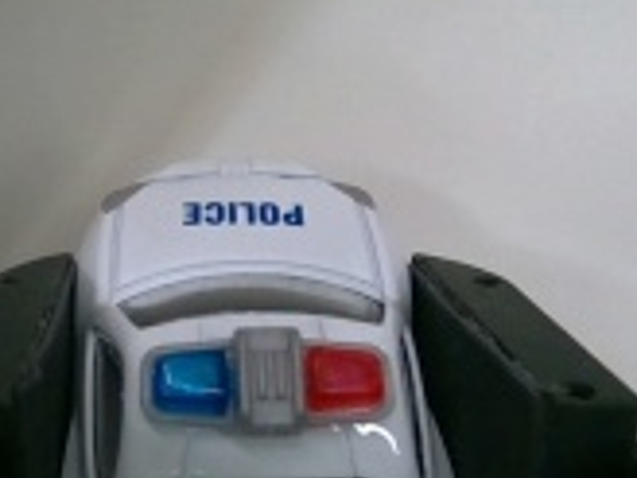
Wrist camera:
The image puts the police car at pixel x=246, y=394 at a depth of 7.7 cm.
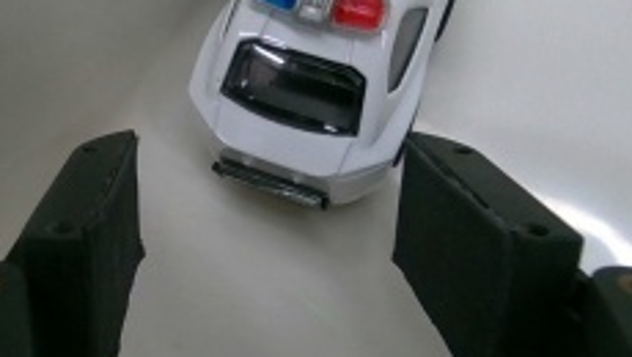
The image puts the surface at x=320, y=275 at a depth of 12.5 cm.
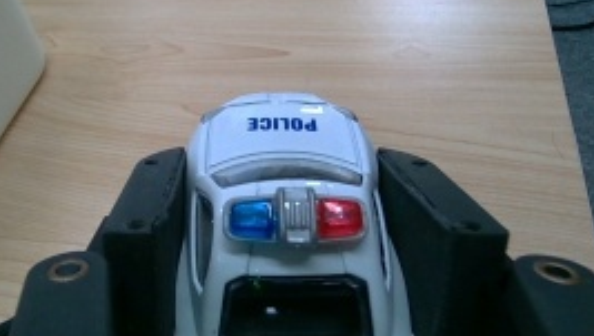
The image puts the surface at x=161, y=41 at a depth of 32.3 cm.
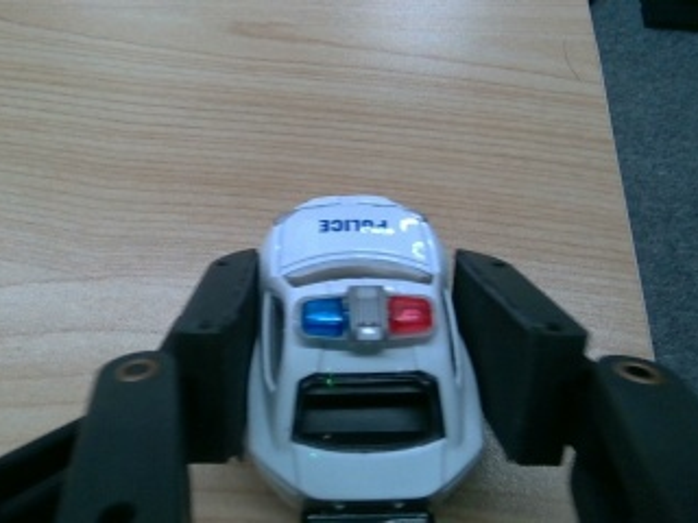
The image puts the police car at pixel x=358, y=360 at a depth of 7.9 cm.
